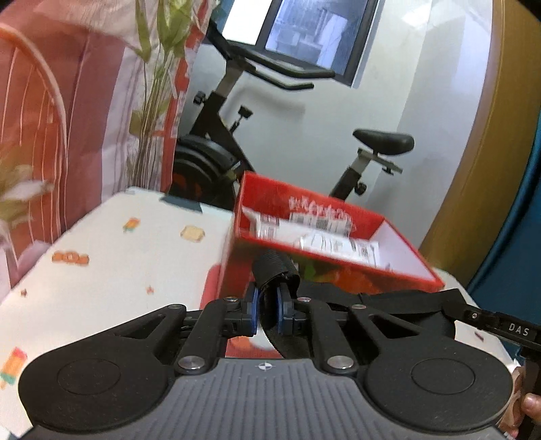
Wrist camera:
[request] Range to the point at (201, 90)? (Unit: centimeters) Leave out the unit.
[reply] 102.2
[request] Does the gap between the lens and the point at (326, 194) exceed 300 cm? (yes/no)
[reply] No.
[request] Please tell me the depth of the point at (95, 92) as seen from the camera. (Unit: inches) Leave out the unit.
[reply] 11.3
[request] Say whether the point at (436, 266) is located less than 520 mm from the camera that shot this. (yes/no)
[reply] No.
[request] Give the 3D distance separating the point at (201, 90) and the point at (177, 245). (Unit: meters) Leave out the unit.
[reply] 0.918
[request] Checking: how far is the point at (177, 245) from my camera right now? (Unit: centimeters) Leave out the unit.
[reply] 41.0
